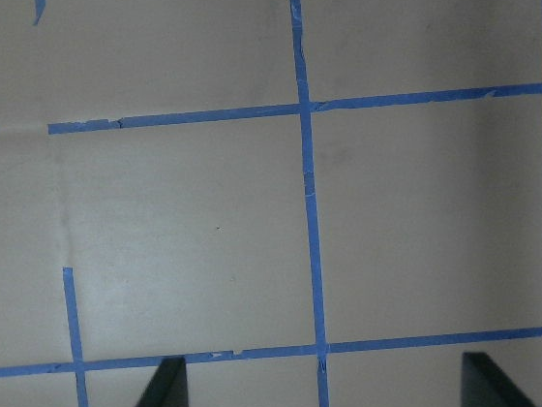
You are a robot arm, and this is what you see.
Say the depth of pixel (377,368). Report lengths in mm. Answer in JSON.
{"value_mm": 451}
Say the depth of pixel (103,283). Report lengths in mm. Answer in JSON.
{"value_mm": 456}
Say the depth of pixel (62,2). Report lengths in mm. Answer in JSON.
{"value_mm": 435}
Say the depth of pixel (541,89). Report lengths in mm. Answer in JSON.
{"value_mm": 422}
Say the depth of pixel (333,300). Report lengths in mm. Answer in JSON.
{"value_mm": 447}
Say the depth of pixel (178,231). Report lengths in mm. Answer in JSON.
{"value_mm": 448}
